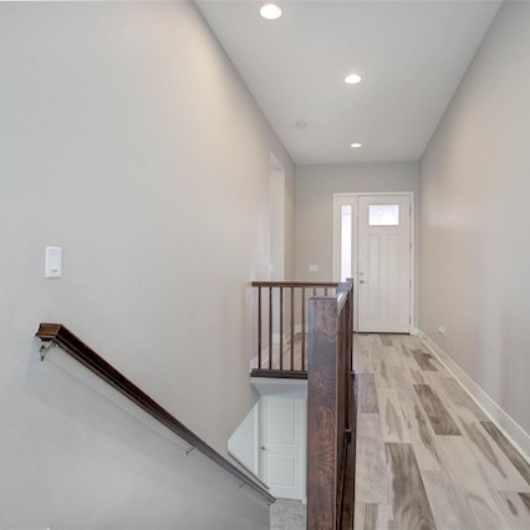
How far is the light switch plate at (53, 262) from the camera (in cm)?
143.8
